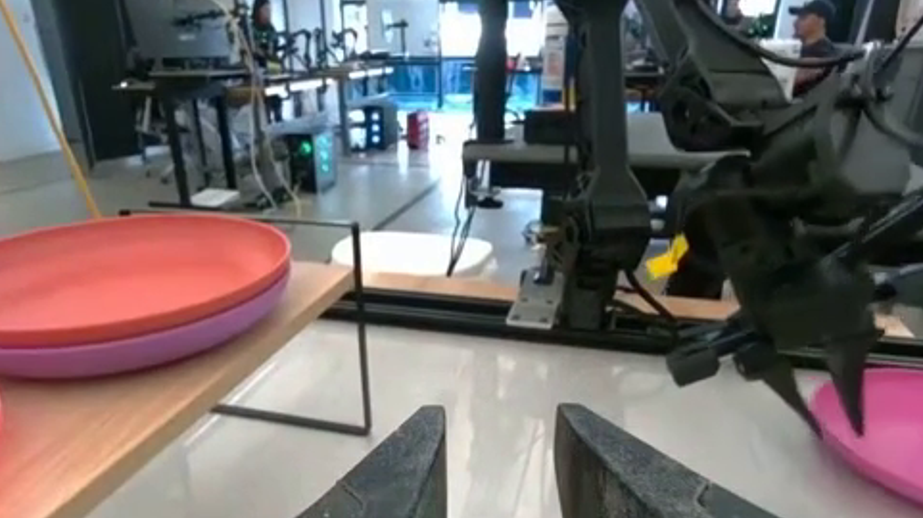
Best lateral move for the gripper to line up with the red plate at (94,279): left.
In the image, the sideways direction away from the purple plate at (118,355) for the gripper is right.
